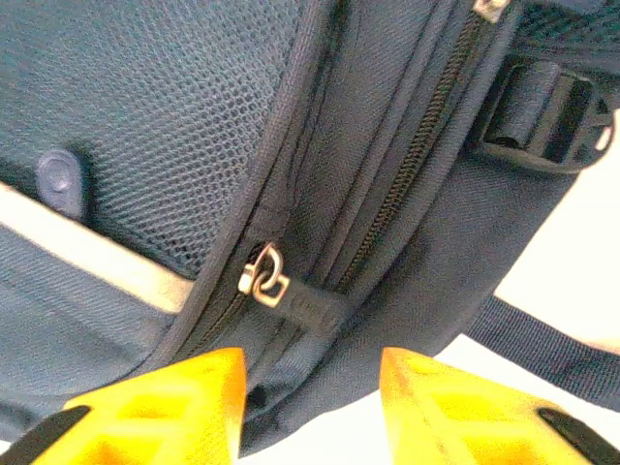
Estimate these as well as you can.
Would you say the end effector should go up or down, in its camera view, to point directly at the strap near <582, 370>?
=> down
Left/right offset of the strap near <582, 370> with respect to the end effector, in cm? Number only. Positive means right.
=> 12.0
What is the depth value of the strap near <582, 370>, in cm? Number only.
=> 16.6
